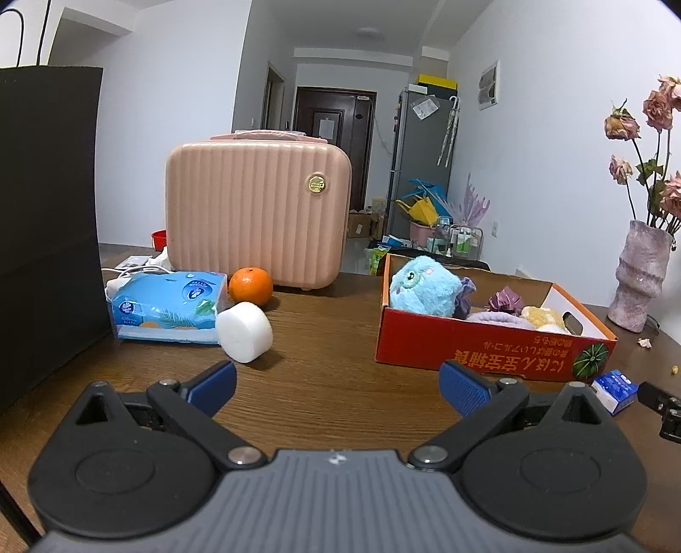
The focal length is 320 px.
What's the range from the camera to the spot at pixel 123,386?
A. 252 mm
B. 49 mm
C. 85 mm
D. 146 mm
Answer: A
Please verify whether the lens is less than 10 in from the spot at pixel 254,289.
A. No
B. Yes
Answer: A
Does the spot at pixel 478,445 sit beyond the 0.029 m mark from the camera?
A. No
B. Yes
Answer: B
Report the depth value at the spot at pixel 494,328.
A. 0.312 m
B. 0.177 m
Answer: A
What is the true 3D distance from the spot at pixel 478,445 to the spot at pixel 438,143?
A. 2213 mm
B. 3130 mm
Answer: B
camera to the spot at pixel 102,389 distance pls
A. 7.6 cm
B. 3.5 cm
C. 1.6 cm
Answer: A
